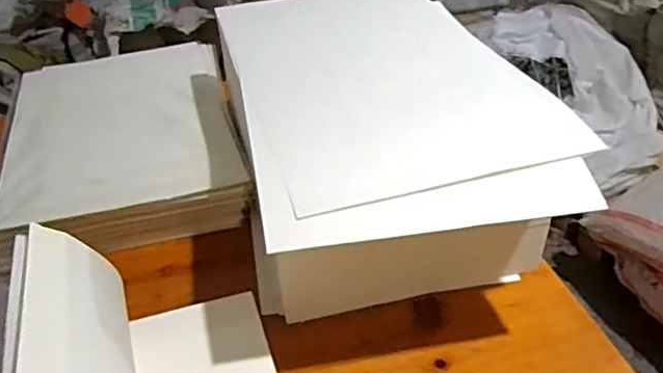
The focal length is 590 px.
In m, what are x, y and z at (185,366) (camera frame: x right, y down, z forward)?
(-0.119, 0.145, 0.479)

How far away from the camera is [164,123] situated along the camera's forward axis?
72.9 centimetres

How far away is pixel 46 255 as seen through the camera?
1.396 feet

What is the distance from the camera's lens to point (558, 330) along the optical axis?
1.859 feet

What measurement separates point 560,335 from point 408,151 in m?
0.224

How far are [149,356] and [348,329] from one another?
0.628 ft

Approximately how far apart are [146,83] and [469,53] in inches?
17.13

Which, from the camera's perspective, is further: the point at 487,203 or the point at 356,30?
the point at 356,30

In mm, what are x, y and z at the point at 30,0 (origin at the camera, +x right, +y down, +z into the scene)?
(-961, -592, 1775)

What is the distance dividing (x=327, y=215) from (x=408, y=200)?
67 millimetres

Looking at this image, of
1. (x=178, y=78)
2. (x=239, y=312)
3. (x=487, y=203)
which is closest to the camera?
(x=487, y=203)

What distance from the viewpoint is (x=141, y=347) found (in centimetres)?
47.9

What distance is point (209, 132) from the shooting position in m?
0.697

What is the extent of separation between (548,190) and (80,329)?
36.5 cm

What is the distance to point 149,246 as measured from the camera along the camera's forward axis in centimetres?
64.4

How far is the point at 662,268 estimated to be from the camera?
1.323m

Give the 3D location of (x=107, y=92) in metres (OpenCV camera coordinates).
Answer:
(-0.308, -0.128, 0.780)

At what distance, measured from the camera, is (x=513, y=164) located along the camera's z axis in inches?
19.48

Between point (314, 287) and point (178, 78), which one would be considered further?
point (178, 78)

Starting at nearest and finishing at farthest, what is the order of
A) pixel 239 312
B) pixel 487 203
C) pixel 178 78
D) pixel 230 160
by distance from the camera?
pixel 487 203
pixel 239 312
pixel 230 160
pixel 178 78

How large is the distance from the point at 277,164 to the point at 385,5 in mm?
338

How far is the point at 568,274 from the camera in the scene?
5.248ft

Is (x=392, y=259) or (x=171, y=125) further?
(x=171, y=125)
